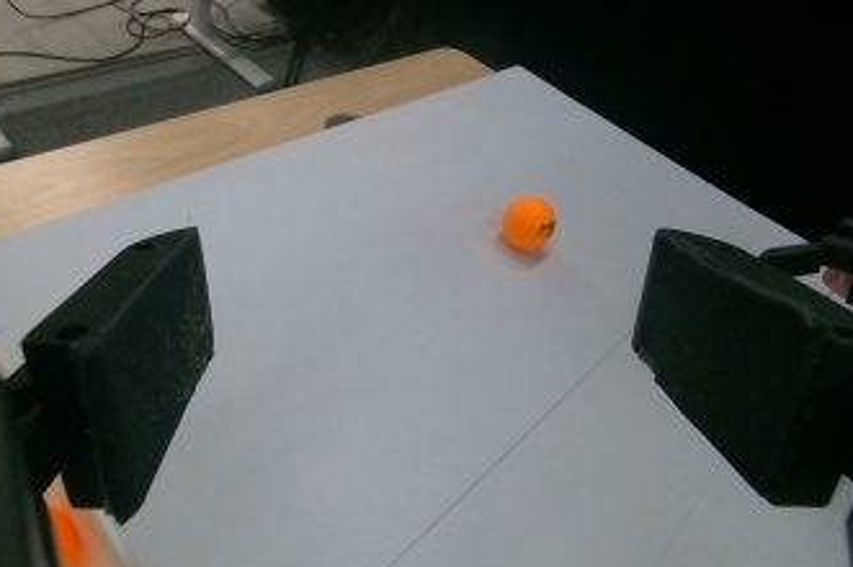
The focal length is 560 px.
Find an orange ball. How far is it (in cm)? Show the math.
Position in the image: (532, 222)
Opposite edges: (528, 197), (528, 253)
Size in pixels = 253 - 197 = 56 px
Real size ≈ 4.2 cm
Depth = focal length × real size / size in pixels = 560 × 4.2 / 56 = 42.0 cm
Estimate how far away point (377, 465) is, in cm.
29.5
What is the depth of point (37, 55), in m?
1.705
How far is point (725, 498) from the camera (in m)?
0.324
